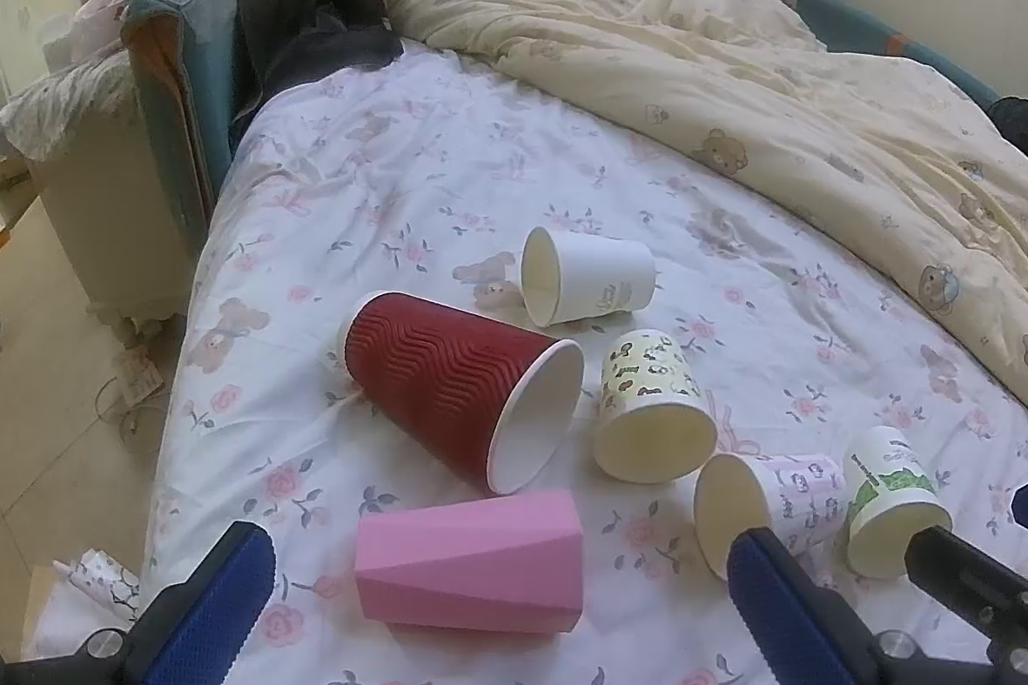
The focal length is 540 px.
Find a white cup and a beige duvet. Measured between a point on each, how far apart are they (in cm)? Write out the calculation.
White cup: at (571, 274), depth ≈ 34.1 cm
Beige duvet: at (876, 149), depth ≈ 55.9 cm
Gap in the image plane ≈ 53.6 cm
Depth gap = 55.9 − 34.1 = 21.8 cm
Distance = √(gap in the image plane² + depth gap²) = √(53.6² + 21.8²) = 57.9 cm
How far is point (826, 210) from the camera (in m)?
0.479
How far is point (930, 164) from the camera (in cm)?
54.1
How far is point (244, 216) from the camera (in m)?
0.413
